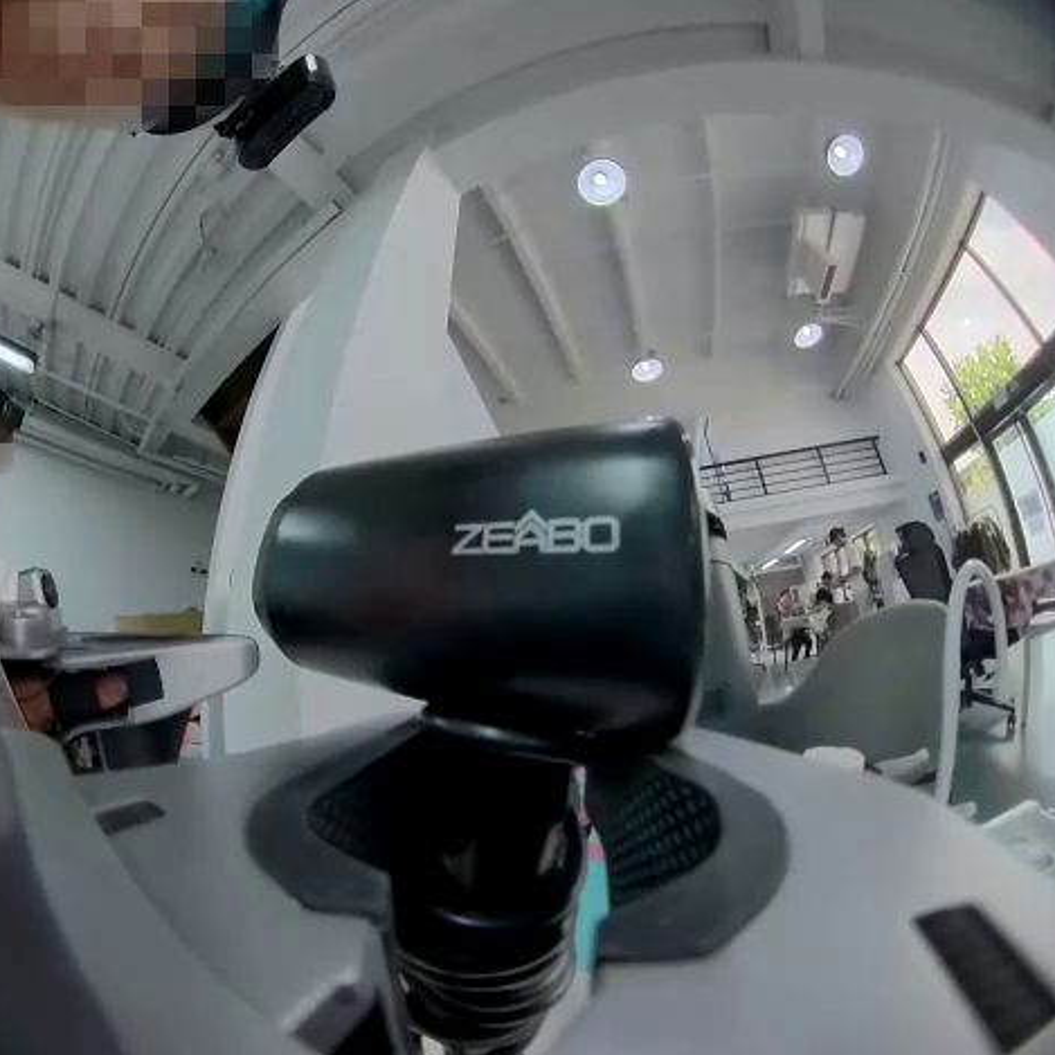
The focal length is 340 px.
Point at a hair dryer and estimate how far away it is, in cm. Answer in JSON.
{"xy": [496, 585], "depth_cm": 7.7}
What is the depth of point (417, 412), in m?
0.54
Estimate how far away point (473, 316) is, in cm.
484.4
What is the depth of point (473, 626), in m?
0.08
